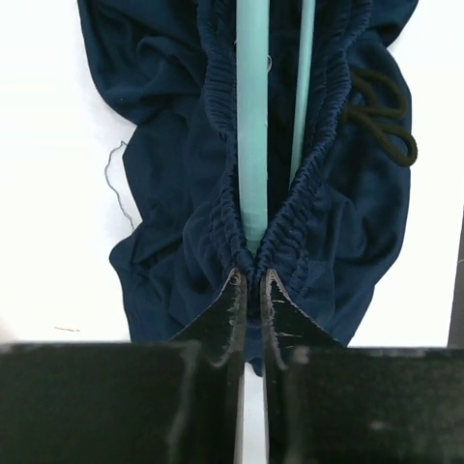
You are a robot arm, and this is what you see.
- Does the direction the gripper faces take it within 3 centimetres of the black drawstring?
- No.
- Measured only along the gripper's pointing direction, how far away from the fingertips is the black drawstring? Reply in plain English.
- Around 13 centimetres forward.
